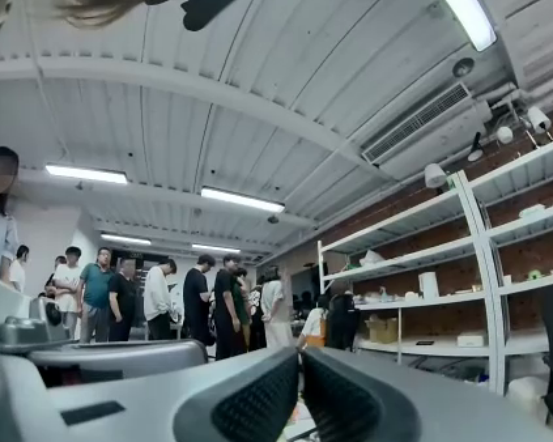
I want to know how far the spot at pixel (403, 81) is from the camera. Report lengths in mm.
About 1551 millimeters.
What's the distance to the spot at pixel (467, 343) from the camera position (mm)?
About 950 millimeters.
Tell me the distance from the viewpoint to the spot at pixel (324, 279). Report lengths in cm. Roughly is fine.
About 273 centimeters.
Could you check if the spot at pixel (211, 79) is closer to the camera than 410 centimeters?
Yep.
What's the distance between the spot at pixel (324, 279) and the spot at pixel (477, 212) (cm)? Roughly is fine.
About 208 centimeters.
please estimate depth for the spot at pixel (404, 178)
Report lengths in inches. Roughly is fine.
About 96 inches.
